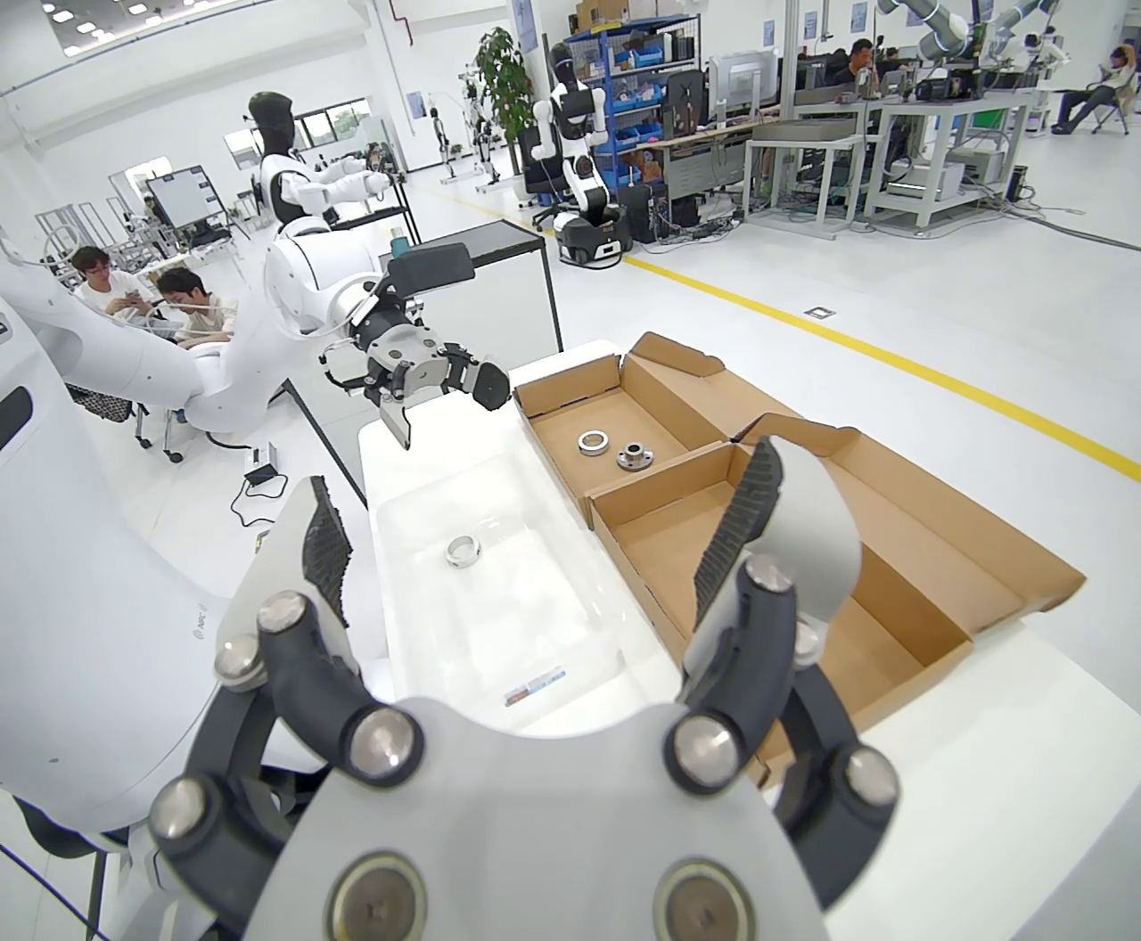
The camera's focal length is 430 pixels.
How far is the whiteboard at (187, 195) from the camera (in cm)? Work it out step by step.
Real span ≈ 52.0 cm
Edge pixels: (161, 205), (212, 186)
Span in the image = √((212 - 161)² + (205 - 186)²) = 54 px
Depth = focal length × real span / span in the image = 430 × 52.0 / 54 = 414.1 cm
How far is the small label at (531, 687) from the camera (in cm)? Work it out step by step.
Real span ≈ 6.9 cm
Edge pixels: (504, 702), (565, 670)
Span in the image = √((565 - 504)² + (702 - 670)²) = 69 px
Depth = focal length × real span / span in the image = 430 × 6.9 / 69 = 43.0 cm
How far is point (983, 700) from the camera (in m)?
0.35
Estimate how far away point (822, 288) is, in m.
2.64
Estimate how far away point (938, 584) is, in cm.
46.4
